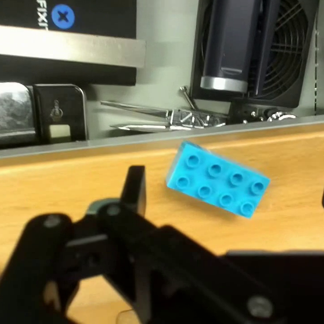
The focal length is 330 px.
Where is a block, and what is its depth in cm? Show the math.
Position in the image: (218, 180)
Edges: (207, 203), (227, 159)
Apparent span = √((227 - 207)² + (203 - 159)²) = 48 px
Real span ≈ 3.3 cm
Depth = focal length × real span / apparent span = 330 × 3.3 / 48 = 22.7 cm
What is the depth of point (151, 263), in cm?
8.9
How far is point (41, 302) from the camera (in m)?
0.076
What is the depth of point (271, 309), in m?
0.069
